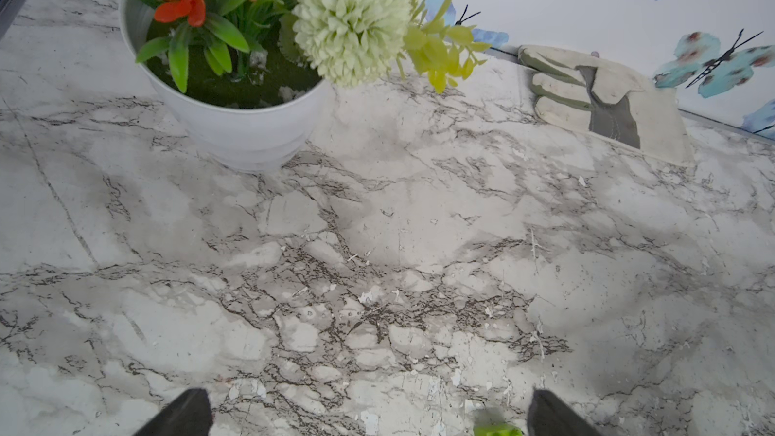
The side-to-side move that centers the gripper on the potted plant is 18 mm to the left.
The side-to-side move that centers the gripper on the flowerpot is 73 mm to the left.
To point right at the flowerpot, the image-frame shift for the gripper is up.
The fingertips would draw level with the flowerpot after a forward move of 148 mm.
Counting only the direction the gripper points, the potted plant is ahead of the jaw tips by 125 mm.
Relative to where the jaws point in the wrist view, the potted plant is 92 mm up.
